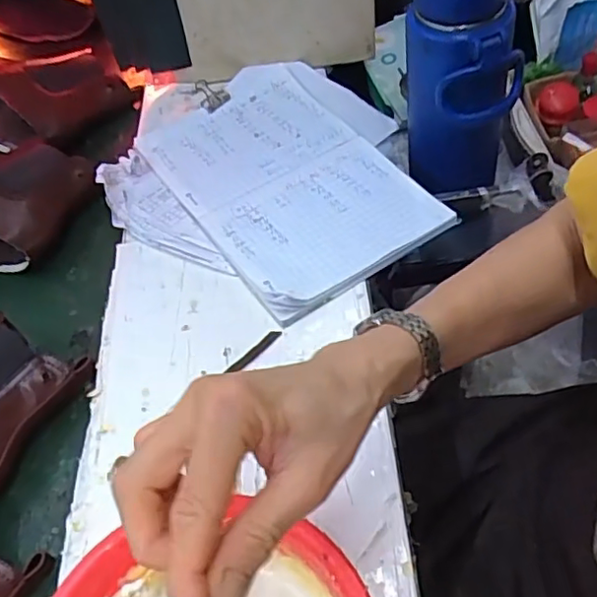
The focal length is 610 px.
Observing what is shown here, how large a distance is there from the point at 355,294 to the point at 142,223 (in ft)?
0.77

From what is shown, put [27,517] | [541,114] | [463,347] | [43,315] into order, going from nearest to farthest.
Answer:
1. [463,347]
2. [27,517]
3. [43,315]
4. [541,114]

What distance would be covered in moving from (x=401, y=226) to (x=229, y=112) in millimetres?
267

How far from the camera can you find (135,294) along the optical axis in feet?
1.87

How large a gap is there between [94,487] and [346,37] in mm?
562

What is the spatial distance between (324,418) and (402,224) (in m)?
0.35

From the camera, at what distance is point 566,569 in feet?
1.23

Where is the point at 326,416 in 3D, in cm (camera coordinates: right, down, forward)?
(1.3, 5.2, 27.1)

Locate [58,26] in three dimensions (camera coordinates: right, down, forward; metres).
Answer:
(-0.373, -0.423, 0.945)

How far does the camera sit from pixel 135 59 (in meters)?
0.78

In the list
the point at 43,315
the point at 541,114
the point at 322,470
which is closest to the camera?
the point at 322,470

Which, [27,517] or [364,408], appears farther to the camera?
[27,517]

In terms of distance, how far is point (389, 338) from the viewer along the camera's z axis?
0.33m

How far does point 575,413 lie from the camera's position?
0.47 metres

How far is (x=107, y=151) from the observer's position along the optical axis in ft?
2.62

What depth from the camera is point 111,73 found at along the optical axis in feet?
2.54

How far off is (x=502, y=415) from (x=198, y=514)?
357 mm

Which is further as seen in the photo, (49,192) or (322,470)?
(49,192)

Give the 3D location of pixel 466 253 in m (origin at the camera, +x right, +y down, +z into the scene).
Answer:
(0.190, -0.051, 0.686)

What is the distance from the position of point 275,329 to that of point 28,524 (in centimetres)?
25.3

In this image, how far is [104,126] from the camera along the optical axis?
0.78 m

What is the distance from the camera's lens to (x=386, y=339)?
0.33 meters

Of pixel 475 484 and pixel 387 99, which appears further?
pixel 387 99
